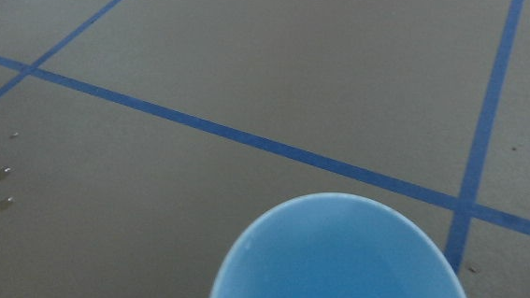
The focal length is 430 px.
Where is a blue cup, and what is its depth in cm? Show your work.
Position in the image: (287, 273)
Edges: (219, 272), (452, 272)
Size in the image = 452 - 219 = 233 px
True size ≈ 8.4 cm
Depth = focal length * true size / size in the image = 430 * 8.4 / 233 = 15.5 cm
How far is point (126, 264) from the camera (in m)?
0.258
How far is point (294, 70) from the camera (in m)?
0.353
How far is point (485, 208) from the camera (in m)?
0.256
